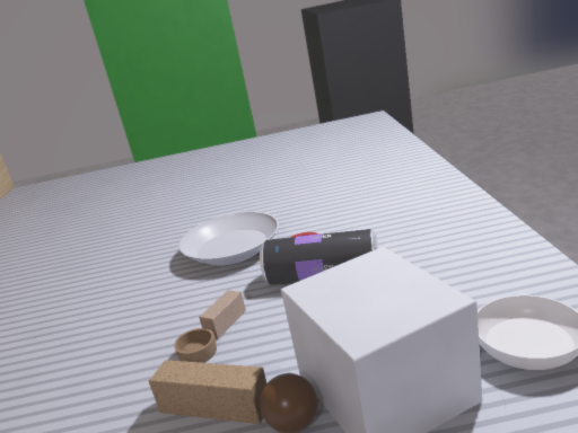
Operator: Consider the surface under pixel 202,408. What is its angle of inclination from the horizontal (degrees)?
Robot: 90
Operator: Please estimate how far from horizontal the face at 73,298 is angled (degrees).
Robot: 0
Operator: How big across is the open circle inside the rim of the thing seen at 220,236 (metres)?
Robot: 0.135
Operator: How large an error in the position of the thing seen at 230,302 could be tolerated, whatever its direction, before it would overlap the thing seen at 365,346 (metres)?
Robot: 0.115
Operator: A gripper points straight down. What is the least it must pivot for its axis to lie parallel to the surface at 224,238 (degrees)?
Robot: 88
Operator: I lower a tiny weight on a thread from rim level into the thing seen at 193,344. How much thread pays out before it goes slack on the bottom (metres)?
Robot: 0.012
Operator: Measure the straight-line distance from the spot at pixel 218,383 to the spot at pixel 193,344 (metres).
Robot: 0.122
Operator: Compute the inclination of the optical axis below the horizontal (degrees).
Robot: 23
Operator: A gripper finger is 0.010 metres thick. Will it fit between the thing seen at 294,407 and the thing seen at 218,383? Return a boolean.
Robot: false
